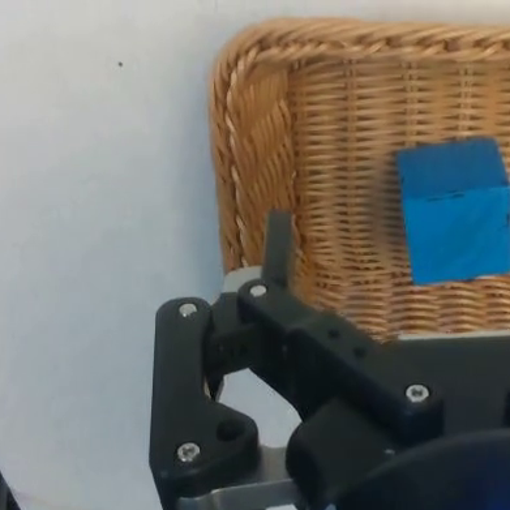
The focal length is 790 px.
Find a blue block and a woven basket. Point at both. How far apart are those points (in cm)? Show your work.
Blue block: at (454, 183), depth ≈ 36.8 cm
Woven basket: at (317, 98), depth ≈ 39.0 cm
Offset across the image ≈ 7.8 cm
Depth offset = 39.0 − 36.8 = 2.2 cm
Straight-line distance = √(offset across the image² + depth offset²) = √(7.8² + 2.2²) = 8.1 cm
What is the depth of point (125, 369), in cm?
52.9
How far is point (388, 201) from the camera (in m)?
0.423
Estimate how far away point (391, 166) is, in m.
0.411
